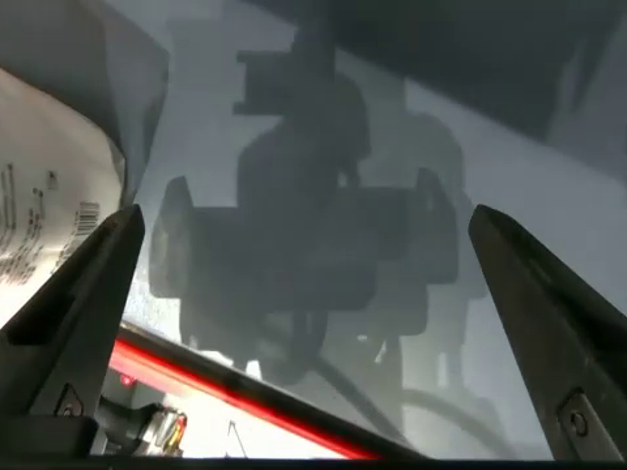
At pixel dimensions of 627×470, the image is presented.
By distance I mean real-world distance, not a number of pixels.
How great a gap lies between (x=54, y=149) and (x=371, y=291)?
0.122m

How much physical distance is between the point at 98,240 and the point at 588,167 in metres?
0.189

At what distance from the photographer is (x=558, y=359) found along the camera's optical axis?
0.088 meters

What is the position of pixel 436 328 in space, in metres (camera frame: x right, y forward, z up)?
(0.048, 0.174, -0.037)

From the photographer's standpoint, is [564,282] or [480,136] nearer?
[564,282]

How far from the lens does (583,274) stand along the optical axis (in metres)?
0.184

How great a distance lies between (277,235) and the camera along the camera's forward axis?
0.547 feet

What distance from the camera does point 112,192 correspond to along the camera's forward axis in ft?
0.503

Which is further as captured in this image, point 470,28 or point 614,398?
point 470,28

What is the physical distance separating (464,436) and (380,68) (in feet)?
0.491

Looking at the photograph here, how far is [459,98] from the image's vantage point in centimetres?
17.9

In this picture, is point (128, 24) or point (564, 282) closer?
point (564, 282)

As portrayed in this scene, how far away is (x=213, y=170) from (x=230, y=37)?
0.054 meters

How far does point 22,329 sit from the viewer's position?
7.4 cm

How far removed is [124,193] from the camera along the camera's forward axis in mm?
160

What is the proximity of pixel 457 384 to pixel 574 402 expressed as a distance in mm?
95

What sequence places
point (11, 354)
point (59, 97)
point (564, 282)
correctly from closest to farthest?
1. point (11, 354)
2. point (564, 282)
3. point (59, 97)

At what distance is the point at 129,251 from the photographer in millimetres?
113

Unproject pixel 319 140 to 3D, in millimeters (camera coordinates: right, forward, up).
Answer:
(2, 170, 38)

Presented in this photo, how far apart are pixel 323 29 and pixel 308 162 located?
0.177 feet

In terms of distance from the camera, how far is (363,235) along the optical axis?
172 millimetres

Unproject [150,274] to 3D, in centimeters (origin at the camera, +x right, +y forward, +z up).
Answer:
(-6.5, 16.5, -1.6)

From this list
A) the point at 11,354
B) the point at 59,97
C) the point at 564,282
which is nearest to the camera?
the point at 11,354
